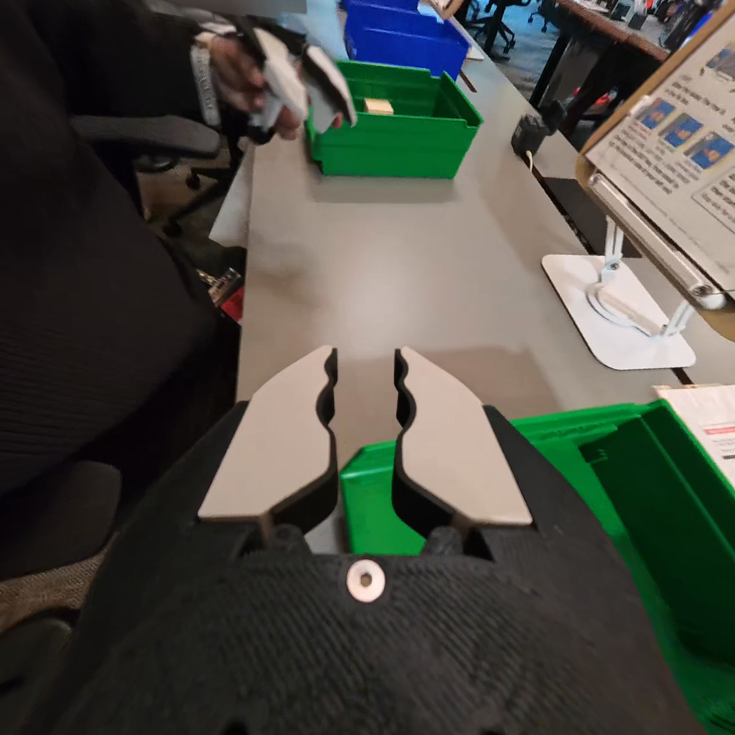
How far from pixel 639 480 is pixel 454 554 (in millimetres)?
350

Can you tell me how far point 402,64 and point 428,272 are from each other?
0.704m

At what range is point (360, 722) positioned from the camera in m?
0.038

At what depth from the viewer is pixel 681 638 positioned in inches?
10.65

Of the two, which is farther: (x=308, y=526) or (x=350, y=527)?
(x=350, y=527)

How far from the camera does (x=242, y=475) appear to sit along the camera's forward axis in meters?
0.072

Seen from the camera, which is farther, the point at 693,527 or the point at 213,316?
the point at 213,316

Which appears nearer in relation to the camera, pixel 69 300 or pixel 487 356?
pixel 69 300

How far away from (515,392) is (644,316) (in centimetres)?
28.6

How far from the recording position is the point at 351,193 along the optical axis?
1.791ft

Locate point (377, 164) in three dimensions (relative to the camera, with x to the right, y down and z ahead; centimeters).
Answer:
(1.8, -36.9, 56.2)

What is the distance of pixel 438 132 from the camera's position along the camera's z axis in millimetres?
527

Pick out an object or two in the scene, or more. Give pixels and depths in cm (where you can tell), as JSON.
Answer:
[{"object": "paper sheet", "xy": [712, 425], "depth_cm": 39.4}, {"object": "green bin", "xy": [620, 457], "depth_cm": 31.1}, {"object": "grey table", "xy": [397, 270], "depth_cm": 46.3}, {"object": "pale wooden block", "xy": [378, 106]}, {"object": "blue bin", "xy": [401, 40], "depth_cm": 73.7}]

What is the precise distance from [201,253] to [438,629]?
1.974ft

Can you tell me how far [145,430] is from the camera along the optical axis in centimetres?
32.8

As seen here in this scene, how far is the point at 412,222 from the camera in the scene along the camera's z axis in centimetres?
52.8

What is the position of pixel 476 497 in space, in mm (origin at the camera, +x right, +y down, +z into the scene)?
(24, 29, 68)

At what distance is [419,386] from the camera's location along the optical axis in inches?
4.08
